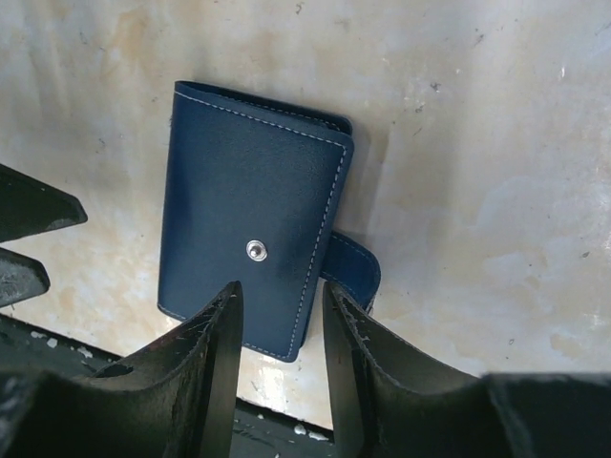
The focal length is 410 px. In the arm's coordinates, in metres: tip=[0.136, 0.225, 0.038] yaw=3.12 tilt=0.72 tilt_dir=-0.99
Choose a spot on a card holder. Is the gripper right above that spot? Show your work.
Card holder: at (262, 150)
Spot straight below the gripper: (298, 276)
Gap right in the image ≈ -0.014 m
Gap up in the image ≈ 0.048 m
Image right, in the arm's axes = (cos(yaw), sin(yaw)) = (cos(3.12), sin(3.12)) = (-1.000, 0.022)
Image up, in the arm's axes = (-sin(yaw), cos(yaw)) = (-0.022, -1.000)
Move = gap right × image right + gap up × image up = -0.014 × (-1.000, 0.022) + 0.048 × (-0.022, -1.000) = (0.013, -0.048) m
Target = tip + move = (0.136, 0.225) + (0.013, -0.048) = (0.149, 0.177) m
Distance to move = √(0.013² + (-0.048)²) = 0.050 m
Lined up (within 0.02 m)? 0.050 ≥ 0.02, so no
